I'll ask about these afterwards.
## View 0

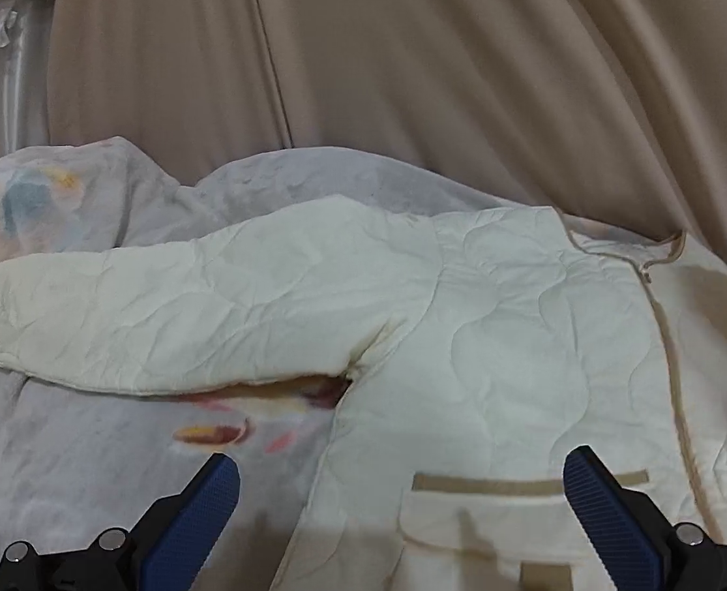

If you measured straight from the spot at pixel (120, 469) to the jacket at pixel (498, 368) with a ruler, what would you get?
distance from the spot at pixel (120, 469) to the jacket at pixel (498, 368) is roughly 0.268 m

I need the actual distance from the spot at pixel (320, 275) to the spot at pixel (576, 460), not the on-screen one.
The spot at pixel (576, 460) lies at a distance from the spot at pixel (320, 275) of about 0.261 m.

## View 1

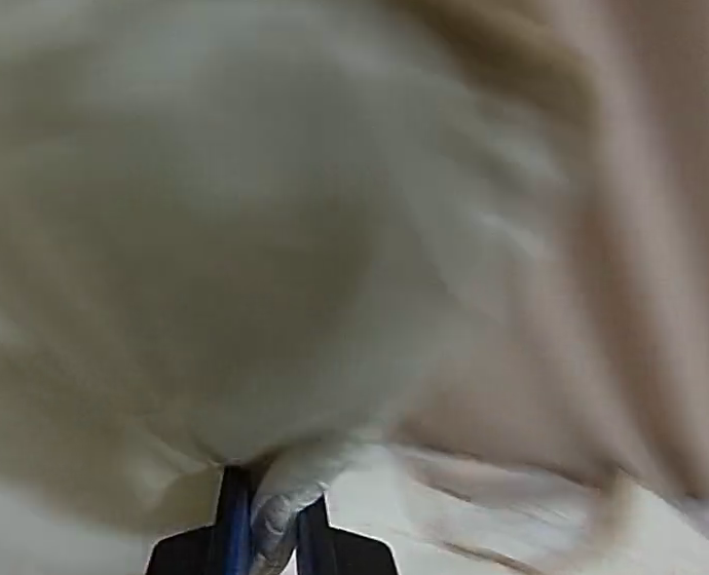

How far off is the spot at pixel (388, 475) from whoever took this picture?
In camera coordinates, the spot at pixel (388, 475) has a depth of 0.400 m.

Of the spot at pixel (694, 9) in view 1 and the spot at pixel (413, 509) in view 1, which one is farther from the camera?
Looking at the spot at pixel (413, 509) in view 1 and the spot at pixel (694, 9) in view 1, the one further back is the spot at pixel (413, 509) in view 1.

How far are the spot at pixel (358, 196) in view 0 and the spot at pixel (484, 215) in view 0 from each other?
The straight-line distance between the spot at pixel (358, 196) in view 0 and the spot at pixel (484, 215) in view 0 is 0.137 m.

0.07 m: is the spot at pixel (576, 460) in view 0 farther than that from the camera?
yes

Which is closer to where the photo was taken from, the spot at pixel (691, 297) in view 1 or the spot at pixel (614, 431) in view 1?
In the comparison between the spot at pixel (691, 297) in view 1 and the spot at pixel (614, 431) in view 1, the closer to the camera is the spot at pixel (691, 297) in view 1.

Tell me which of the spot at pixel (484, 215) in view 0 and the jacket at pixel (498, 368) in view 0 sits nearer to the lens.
When the spot at pixel (484, 215) in view 0 and the jacket at pixel (498, 368) in view 0 are compared by distance to the camera, the closer is the jacket at pixel (498, 368) in view 0.

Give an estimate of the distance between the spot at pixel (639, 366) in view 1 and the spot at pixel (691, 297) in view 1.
A string stretched from the spot at pixel (639, 366) in view 1 to the spot at pixel (691, 297) in view 1 would measure 0.058 m.

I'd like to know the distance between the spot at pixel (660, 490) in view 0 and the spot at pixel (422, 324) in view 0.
The actual distance between the spot at pixel (660, 490) in view 0 and the spot at pixel (422, 324) in view 0 is close to 0.210 m.

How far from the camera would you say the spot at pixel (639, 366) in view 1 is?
The distance from the camera to the spot at pixel (639, 366) in view 1 comes out to 0.372 m.

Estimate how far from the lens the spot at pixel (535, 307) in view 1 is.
Seen from the camera, the spot at pixel (535, 307) in view 1 lies at a depth of 0.348 m.

